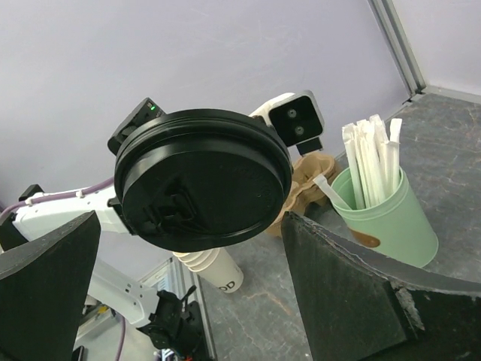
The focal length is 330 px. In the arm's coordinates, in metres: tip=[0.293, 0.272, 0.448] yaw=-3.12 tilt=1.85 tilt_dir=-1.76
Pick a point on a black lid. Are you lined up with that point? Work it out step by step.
Black lid: pixel (204, 168)
Spot straight below the gripper: (189, 218)
Error right in the picture ≈ 0.019 m
Error up in the picture ≈ 0.004 m
Picture right, in the arm's axes = (cos(yaw), sin(yaw)) = (cos(-3.12), sin(-3.12)) = (-1.000, -0.022)
Picture up, in the arm's axes = (-sin(yaw), cos(yaw)) = (0.022, -1.000)
Move = error right × picture right + error up × picture up = 0.019 × (-1.000, -0.022) + 0.004 × (0.022, -1.000) = (-0.019, -0.004) m
Target = tip + move = (0.293, 0.272) + (-0.019, -0.004) = (0.274, 0.268) m
Length of the move = √((-0.019)² + (-0.004)²) = 0.019 m
Lined up (within 0.02 m)? 0.019 < 0.02, so yes
